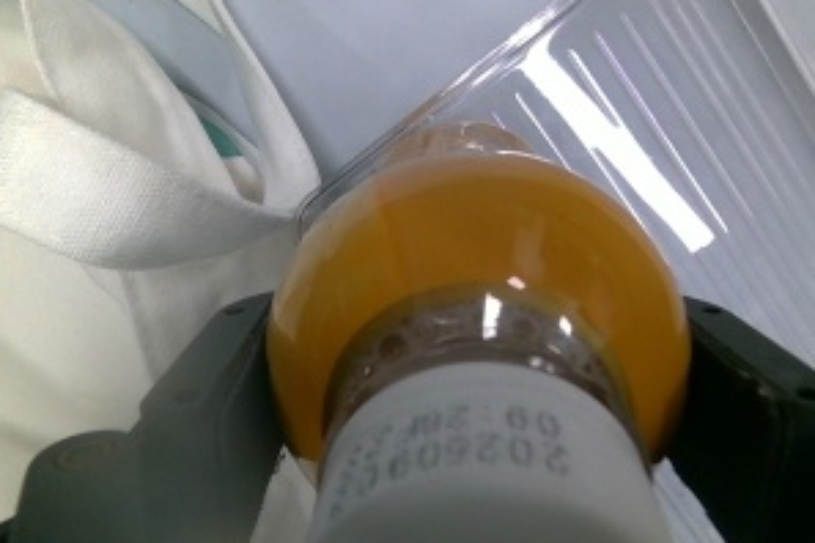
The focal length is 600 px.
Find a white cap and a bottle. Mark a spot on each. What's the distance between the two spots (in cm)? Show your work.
White cap: pixel (489, 522), depth ≈ 5.0 cm
Bottle: pixel (478, 346), depth ≈ 6.7 cm
Offset in the image plane ≈ 1.3 cm
Depth offset = 6.7 - 5.0 = 1.7 cm
Total distance = sqrt(offset in the image plane^2 + depth offset^2) = sqrt(1.3^2 + 1.7^2) = 2.1 cm
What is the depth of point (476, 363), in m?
0.063
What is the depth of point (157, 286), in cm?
15.3
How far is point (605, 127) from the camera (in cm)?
20.9
